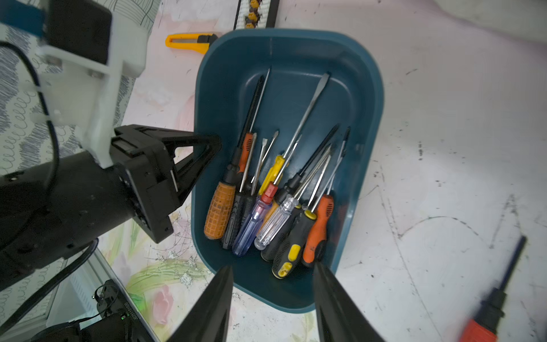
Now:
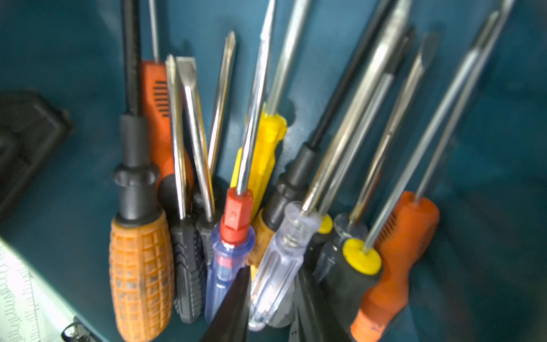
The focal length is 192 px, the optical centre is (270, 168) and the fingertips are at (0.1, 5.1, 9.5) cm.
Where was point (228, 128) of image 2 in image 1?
[267, 160]
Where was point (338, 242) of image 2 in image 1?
[302, 211]
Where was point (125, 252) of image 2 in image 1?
[221, 193]
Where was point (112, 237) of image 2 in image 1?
[218, 187]
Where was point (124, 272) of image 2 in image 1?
[218, 201]
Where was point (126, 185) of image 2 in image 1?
[230, 169]
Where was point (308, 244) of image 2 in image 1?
[292, 211]
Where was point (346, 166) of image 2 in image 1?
[309, 185]
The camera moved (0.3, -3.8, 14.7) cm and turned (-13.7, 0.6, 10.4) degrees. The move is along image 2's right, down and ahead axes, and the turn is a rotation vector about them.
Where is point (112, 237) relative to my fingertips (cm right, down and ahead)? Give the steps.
Match in image 1: (218, 187)
Lens distortion: small
Without the rotation = (218, 187) rotated by (13.7, -0.6, -10.4) degrees = (216, 150)
Shift in x = 216 - 112 = 104 px
Pixels from centre = 216 - 270 = -54 px
Depth = (focal length * move right - pixels from centre * move ahead) / shift = (192 * 0.3 - (-54) * 14.7) / 104 = (57.6 - (-793.8)) / 104 = 851.4 / 104 = 8.2 cm
Right of the camera ≈ -6.8 cm
Down from the camera ≈ 2.8 cm
Offset = (right, down, depth) - fingertips = (-6.8, 2.8, 8.2) - (0.1, 5.1, 9.5) = (-6.9, -2.3, -1.3) cm
Between the fingers? no
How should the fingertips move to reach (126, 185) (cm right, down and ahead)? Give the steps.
Match in image 1: (230, 169)
Lens distortion: small
Without the rotation = (230, 169) rotated by (13.7, -0.6, -10.4) degrees = (224, 130)
Shift in x = 224 - 126 = 98 px
Pixels from centre = 224 - 270 = -46 px
Depth = (focal length * move right - pixels from centre * move ahead) / shift = (192 * 0.3 - (-46) * 14.7) / 98 = (57.6 - (-676.2)) / 98 = 733.8 / 98 = 7.5 cm
Right of the camera = (x - centre x) * depth / focal length = (126 - 270) * 7.5 / 192 = -5.6 cm
Down from the camera = (y - centre y) * depth / focal length = (185 - 168) * 7.5 / 192 = 0.7 cm
Offset = (right, down, depth) - fingertips = (-5.6, 0.7, 7.5) - (0.1, 5.1, 9.5) = (-5.7, -4.4, -2.0) cm
Between the fingers? no
